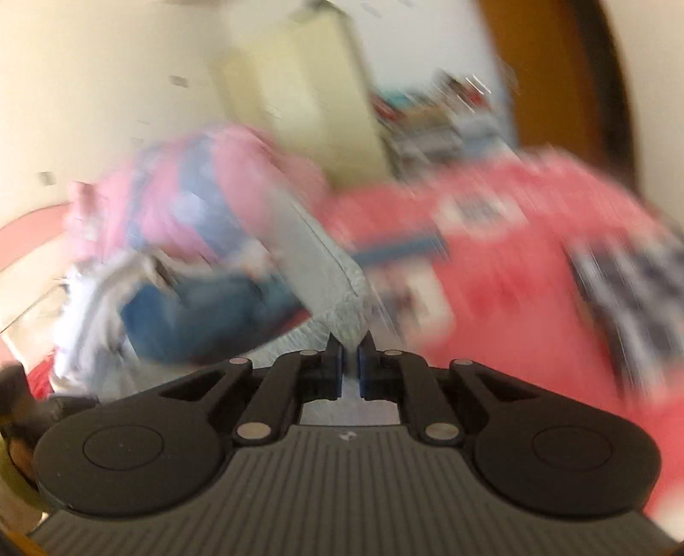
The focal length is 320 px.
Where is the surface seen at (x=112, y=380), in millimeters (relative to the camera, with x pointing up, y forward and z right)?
(-185, 479, -469)

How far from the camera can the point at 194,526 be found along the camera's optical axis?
37 millimetres

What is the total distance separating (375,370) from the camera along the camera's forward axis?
0.319ft

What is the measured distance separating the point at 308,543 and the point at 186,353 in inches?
22.05

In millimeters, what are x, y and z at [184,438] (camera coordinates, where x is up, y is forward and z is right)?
(-32, 55, -35)

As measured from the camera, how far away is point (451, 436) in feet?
0.190

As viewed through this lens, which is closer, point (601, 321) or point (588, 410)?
point (588, 410)

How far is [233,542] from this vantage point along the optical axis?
0.116ft

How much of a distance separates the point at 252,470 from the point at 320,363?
0.052 metres

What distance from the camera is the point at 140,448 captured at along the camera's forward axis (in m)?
0.050

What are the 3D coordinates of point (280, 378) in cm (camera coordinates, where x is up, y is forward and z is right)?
(-2.4, 8.1, -1.9)

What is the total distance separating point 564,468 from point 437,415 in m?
0.032

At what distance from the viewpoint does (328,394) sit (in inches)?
3.71

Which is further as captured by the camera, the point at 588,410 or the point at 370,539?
the point at 588,410

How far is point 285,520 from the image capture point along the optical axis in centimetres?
4.1

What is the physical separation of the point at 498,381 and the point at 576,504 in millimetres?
45

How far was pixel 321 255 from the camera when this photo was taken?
0.145 meters

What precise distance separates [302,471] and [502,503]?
0.037 metres

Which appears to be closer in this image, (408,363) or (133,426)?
(133,426)

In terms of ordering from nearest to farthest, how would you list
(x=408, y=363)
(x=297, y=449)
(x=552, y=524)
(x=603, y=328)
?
1. (x=552, y=524)
2. (x=297, y=449)
3. (x=408, y=363)
4. (x=603, y=328)

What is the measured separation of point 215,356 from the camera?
0.517 metres

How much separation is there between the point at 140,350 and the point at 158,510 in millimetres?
591

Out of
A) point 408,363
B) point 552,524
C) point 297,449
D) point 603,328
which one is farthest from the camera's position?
point 603,328
